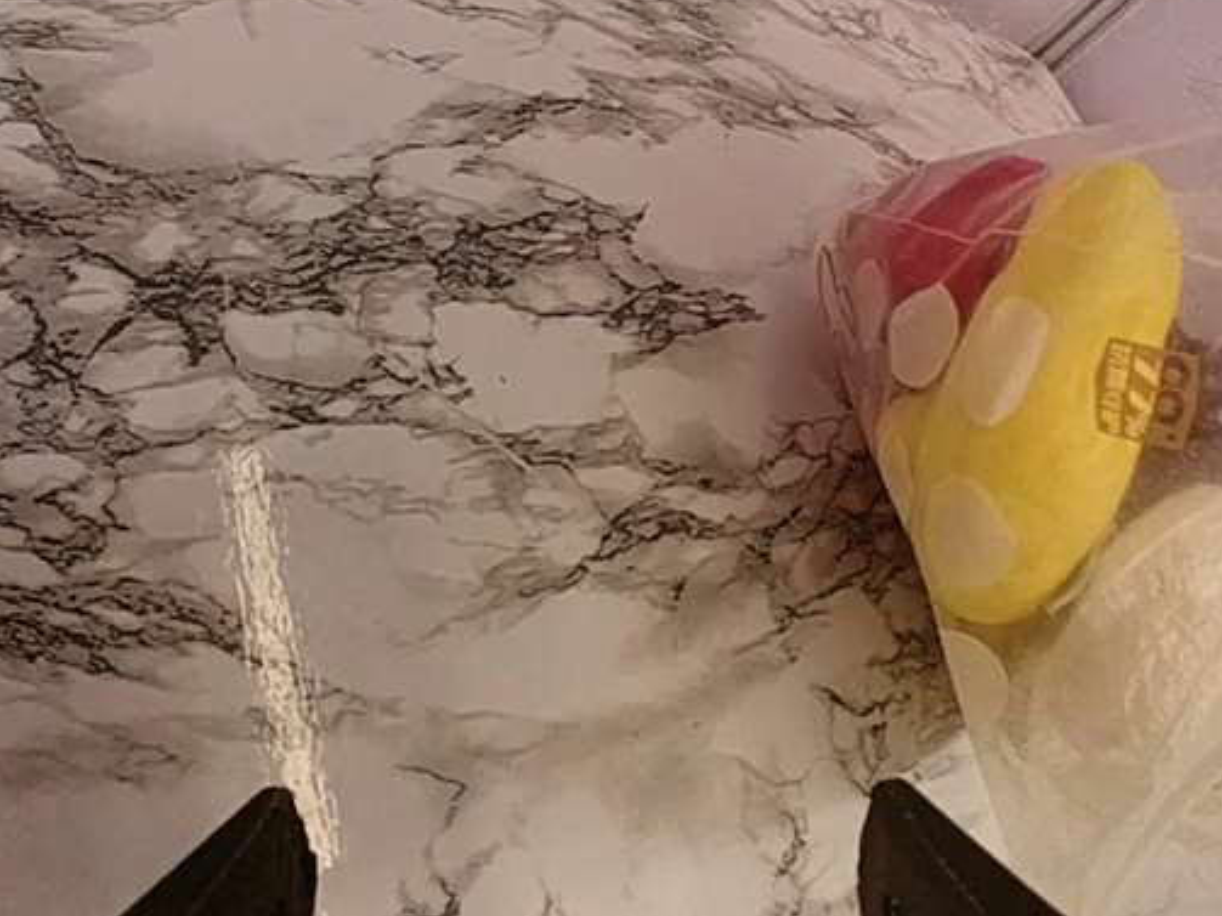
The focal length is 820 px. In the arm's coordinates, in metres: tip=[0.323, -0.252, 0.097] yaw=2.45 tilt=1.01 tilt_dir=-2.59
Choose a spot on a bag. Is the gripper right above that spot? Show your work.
Bag: at (1082, 324)
Going straight down, the gripper lands at: (404, 823)
Error right in the picture ≈ 0.106 m
Error up in the picture ≈ 0.090 m
Picture right, in the arm's axes = (cos(yaw), sin(yaw)) = (cos(2.45), sin(2.45)) = (-0.770, 0.638)
Picture up, in the arm's axes = (-sin(yaw), cos(yaw)) = (-0.638, -0.770)
Move = error right × picture right + error up × picture up = 0.106 × (-0.770, 0.638) + 0.090 × (-0.638, -0.770) = (-0.139, -0.002) m
Target = tip + move = (0.323, -0.252) + (-0.139, -0.002) = (0.184, -0.254) m
Length of the move = √((-0.139)² + (-0.002)²) = 0.139 m
Lined up (within 0.02 m)? 0.139 ≥ 0.02, so no
